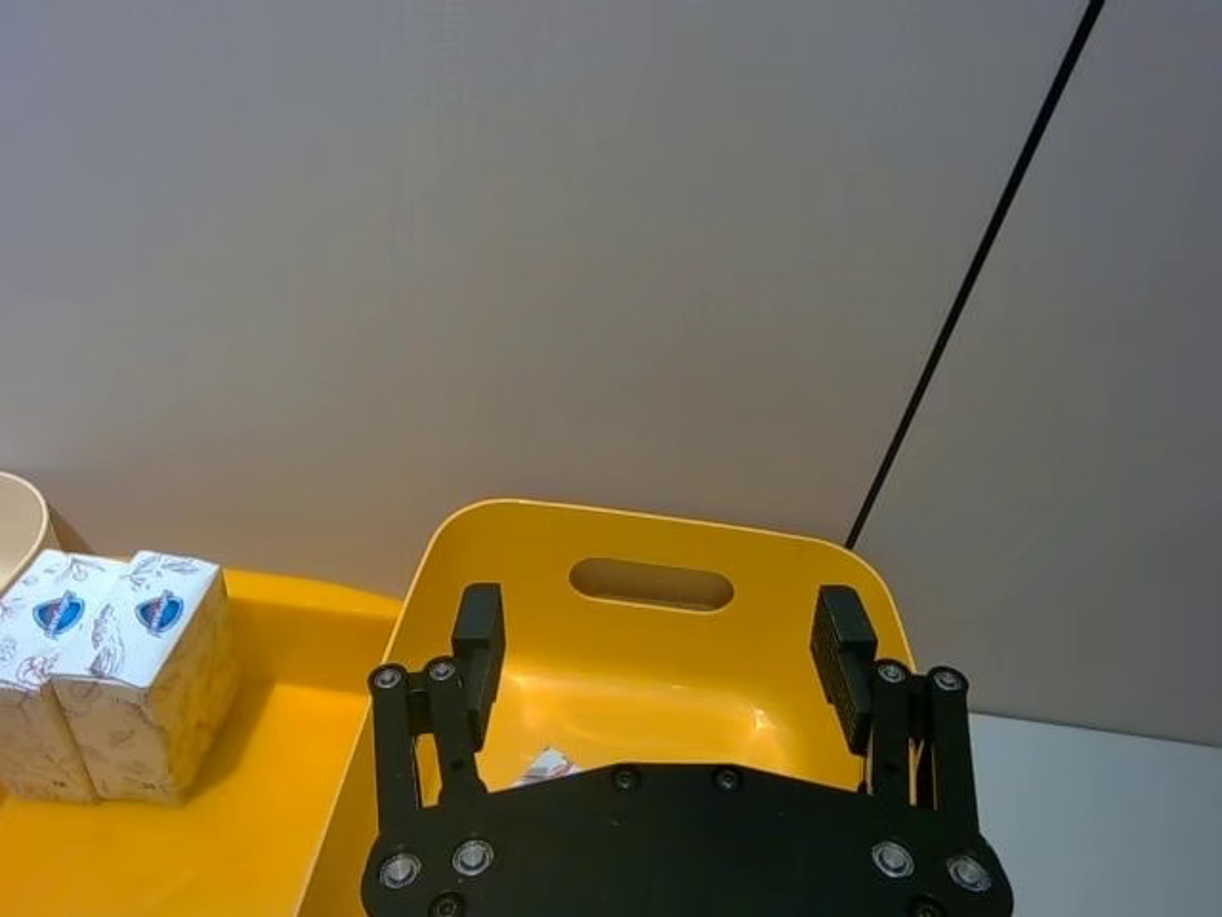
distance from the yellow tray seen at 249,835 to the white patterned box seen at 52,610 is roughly 128 mm
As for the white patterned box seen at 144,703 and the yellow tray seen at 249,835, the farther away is the yellow tray.
